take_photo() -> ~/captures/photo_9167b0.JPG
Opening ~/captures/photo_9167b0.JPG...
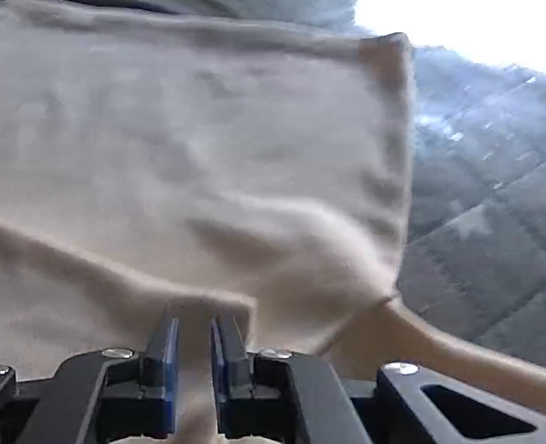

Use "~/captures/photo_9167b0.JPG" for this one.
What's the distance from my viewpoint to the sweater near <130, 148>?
10.6 inches
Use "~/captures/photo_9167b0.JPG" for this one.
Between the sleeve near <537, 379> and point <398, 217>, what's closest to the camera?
the sleeve near <537, 379>
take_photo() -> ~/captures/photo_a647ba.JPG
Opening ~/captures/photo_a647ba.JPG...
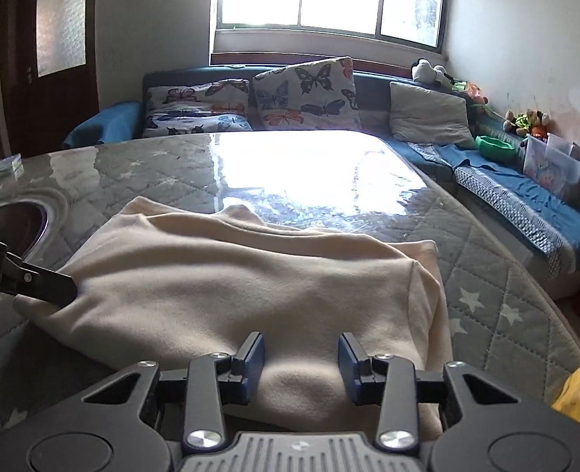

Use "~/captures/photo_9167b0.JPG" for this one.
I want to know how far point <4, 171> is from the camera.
9.9 inches
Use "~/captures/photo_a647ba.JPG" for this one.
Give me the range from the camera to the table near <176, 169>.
16.2 inches
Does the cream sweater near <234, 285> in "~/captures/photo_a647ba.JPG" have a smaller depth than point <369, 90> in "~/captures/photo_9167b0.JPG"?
yes
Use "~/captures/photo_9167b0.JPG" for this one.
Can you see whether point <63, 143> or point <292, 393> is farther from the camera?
point <63, 143>
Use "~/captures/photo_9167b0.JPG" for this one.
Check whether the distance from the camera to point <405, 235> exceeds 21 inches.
no
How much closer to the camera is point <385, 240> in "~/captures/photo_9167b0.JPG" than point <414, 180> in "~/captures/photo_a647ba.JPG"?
7.4 inches
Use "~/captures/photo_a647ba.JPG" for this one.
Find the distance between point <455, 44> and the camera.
93.8 inches
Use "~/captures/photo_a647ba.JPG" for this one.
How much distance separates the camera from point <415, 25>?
98.2 inches
